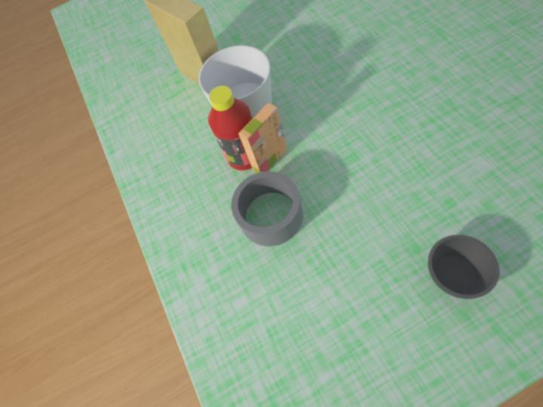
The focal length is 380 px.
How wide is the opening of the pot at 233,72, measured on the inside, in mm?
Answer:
108
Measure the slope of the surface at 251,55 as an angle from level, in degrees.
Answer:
85
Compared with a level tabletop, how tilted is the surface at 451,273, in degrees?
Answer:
0
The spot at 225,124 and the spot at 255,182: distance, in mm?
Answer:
89
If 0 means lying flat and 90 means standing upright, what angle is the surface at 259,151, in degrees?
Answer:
90
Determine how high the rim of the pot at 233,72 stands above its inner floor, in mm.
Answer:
72
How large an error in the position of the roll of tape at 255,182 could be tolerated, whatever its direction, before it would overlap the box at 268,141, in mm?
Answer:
20
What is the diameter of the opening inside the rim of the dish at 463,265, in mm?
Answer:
70
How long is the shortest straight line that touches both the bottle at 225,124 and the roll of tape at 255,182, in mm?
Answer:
42
